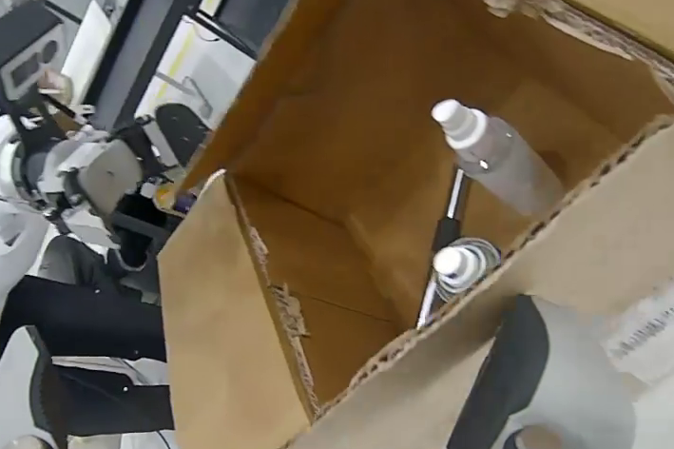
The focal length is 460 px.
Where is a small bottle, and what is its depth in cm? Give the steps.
Location: (487, 146)
Endpoints: (472, 177), (517, 133)
Span in the image = √((517 - 472)² + (177 - 133)²) = 63 px
True span ≈ 3.8 cm
Depth = focal length · true span / span in the image = 460 · 3.8 / 63 = 27.7 cm
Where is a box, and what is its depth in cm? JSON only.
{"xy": [672, 9], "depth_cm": 16.2}
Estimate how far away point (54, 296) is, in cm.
86.2
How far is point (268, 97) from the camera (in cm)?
37.9
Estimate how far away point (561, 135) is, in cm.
34.6
